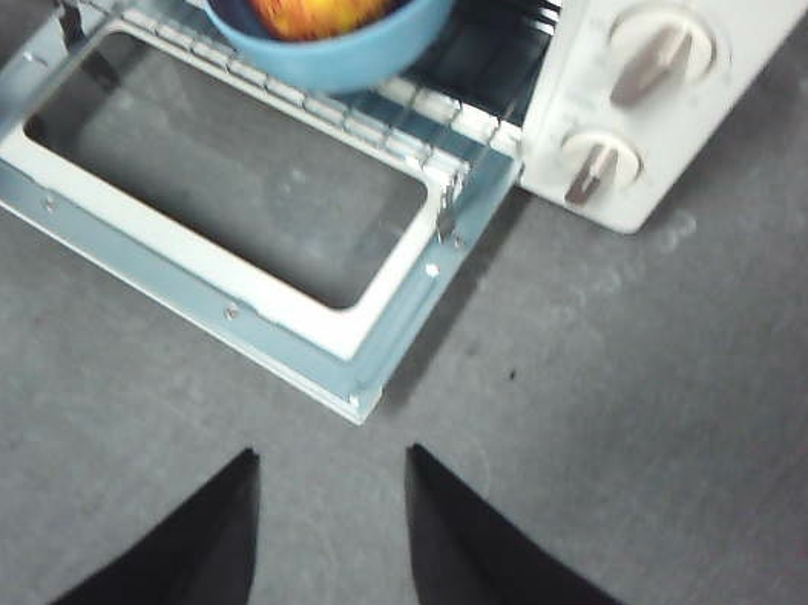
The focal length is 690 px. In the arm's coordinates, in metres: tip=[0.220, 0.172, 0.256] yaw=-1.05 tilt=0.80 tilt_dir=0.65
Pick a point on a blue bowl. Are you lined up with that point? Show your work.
Blue bowl: pixel (350, 62)
Where the gripper would land if lowered straight down: (386, 563)
Error right in the picture ≈ -0.006 m
Error up in the picture ≈ 0.187 m
Picture right, in the arm's axes = (cos(yaw), sin(yaw)) = (cos(-1.05), sin(-1.05)) = (0.498, -0.867)
Picture up, in the arm's axes = (-sin(yaw), cos(yaw)) = (0.867, 0.498)
Move = error right × picture right + error up × picture up = -0.006 × (0.498, -0.867) + 0.187 × (0.867, 0.498) = (0.159, 0.098) m
Target = tip + move = (0.220, 0.172) + (0.159, 0.098) = (0.379, 0.270) m
Length of the move = √(0.159² + 0.098²) = 0.187 m
Lined up (within 0.02 m)? 0.187 ≥ 0.02, so no
